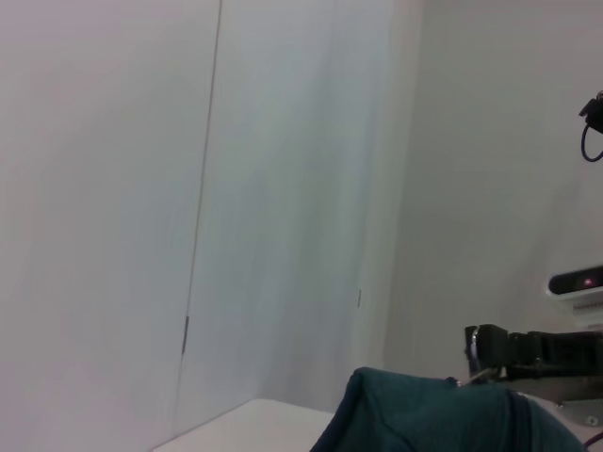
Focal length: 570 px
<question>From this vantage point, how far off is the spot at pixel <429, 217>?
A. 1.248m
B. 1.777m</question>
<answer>B</answer>
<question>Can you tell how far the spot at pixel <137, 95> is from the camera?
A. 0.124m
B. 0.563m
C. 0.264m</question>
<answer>B</answer>
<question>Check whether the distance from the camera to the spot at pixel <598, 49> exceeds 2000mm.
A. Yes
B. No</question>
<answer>B</answer>
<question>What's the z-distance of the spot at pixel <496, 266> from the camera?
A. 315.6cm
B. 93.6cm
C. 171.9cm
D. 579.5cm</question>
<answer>C</answer>
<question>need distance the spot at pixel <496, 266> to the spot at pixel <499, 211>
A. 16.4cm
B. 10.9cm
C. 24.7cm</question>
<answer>A</answer>
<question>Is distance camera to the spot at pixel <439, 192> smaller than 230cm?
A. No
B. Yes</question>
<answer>B</answer>
